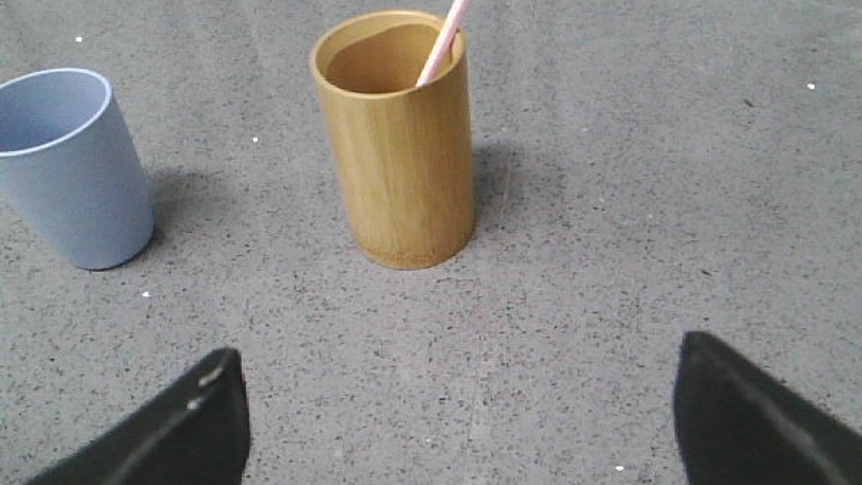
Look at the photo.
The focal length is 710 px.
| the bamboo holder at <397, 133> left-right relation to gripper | left |
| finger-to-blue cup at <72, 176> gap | 334 mm |
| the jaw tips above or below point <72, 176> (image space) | below |
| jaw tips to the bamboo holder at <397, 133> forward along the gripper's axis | 235 mm |
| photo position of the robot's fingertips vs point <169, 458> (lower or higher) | higher |
